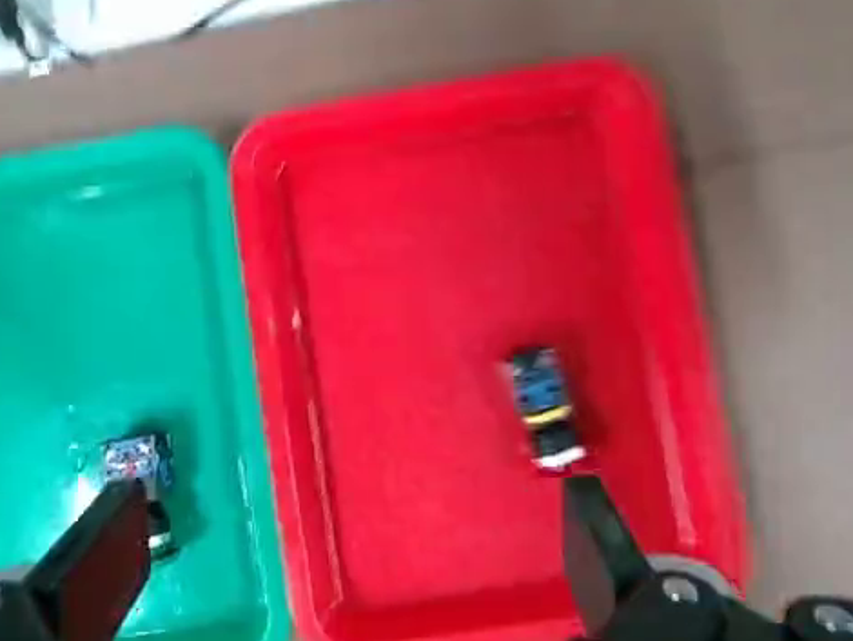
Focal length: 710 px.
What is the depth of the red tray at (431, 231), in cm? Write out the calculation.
True size ~ 26.3 cm
Edges: (263, 404), (703, 327)
Apparent size = sqrt((703 - 263)**2 + (404 - 327)**2) = 447 px
Distance from the camera = focal length * true size / apparent size = 710 * 26.3 / 447 = 41.8 cm
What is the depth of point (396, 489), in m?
0.437
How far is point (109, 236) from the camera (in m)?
0.463
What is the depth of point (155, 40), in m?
0.479
